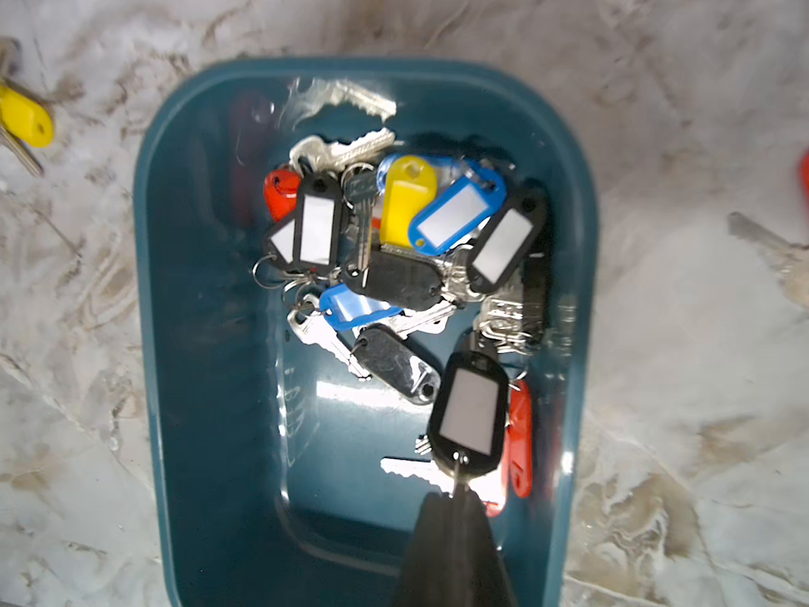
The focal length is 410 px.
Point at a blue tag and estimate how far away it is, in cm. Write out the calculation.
Pixel: (472, 199)
Endpoints: (417, 250), (499, 173)
Size in pixels = sqrt((499 - 417)^2 + (250 - 173)^2) = 112 px
Physical size ≈ 4.9 cm
Depth = focal length * physical size / size in pixels = 410 * 4.9 / 112 = 17.9 cm
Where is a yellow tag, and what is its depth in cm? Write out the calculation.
Pixel: (410, 184)
Endpoints: (403, 245), (415, 155)
Size in pixels = sqrt((415 - 403)^2 + (245 - 155)^2) = 91 px
Physical size ≈ 3.8 cm
Depth = focal length * physical size / size in pixels = 410 * 3.8 / 91 = 17.1 cm
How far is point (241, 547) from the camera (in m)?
0.211
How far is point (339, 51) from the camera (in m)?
0.195
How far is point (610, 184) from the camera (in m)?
0.184
